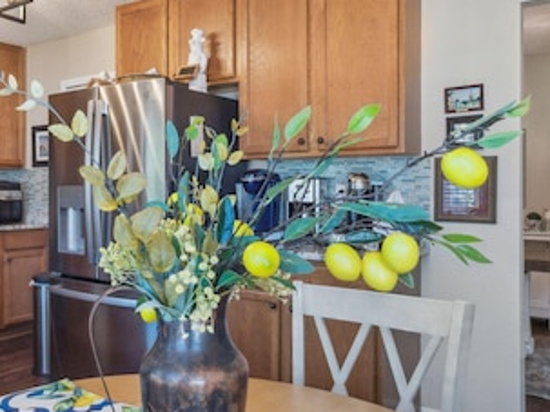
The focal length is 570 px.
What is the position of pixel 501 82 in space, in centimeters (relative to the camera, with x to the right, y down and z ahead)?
(98, -55, 272)

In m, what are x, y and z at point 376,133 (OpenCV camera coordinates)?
(0.45, -0.34, 2.75)

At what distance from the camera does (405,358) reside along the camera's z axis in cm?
280

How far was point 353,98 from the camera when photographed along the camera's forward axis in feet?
9.24

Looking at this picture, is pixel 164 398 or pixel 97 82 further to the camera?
pixel 97 82

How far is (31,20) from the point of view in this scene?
381cm

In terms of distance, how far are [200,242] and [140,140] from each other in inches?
84.5

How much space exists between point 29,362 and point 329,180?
220 centimetres

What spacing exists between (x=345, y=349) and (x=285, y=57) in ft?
4.87

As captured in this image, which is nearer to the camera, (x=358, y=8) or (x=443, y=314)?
(x=443, y=314)

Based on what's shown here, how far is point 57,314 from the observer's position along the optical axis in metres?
3.10

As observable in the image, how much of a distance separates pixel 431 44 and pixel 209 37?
119 centimetres

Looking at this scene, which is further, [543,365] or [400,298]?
[543,365]

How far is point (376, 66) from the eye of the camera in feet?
9.04

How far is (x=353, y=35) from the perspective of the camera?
2807mm

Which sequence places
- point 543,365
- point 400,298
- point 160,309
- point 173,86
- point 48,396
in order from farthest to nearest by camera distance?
point 543,365 → point 173,86 → point 400,298 → point 48,396 → point 160,309

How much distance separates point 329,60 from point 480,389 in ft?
5.53

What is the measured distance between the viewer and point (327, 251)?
28.0 inches

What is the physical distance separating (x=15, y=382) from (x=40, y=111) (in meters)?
2.37

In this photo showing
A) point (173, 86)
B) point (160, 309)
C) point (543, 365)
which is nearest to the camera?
point (160, 309)

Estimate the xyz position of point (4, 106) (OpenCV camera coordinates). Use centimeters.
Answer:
(-224, -83, 435)

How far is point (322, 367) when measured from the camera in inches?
102

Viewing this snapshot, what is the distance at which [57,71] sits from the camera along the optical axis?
434 centimetres
